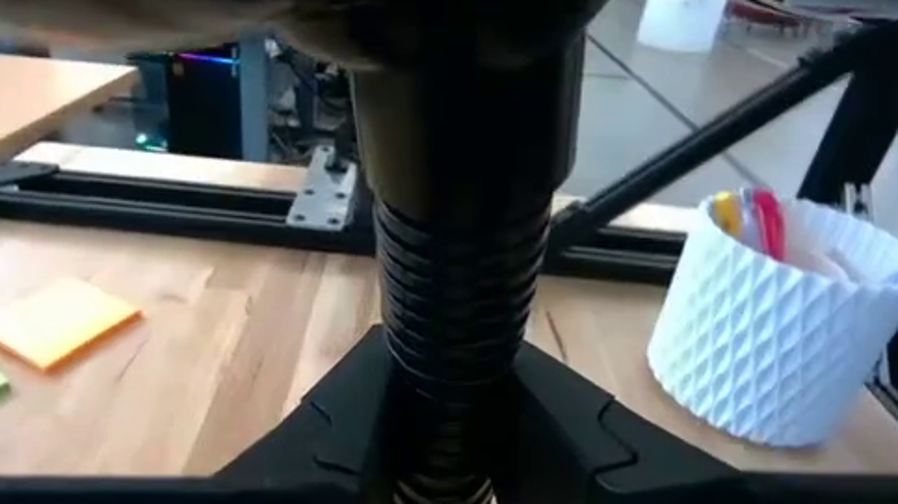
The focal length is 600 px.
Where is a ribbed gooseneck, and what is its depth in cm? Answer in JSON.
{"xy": [454, 311], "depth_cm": 7.4}
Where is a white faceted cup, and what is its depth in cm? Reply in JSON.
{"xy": [776, 328], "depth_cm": 32.7}
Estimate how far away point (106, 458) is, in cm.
31.9
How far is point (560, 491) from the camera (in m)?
0.066
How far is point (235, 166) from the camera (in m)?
0.644
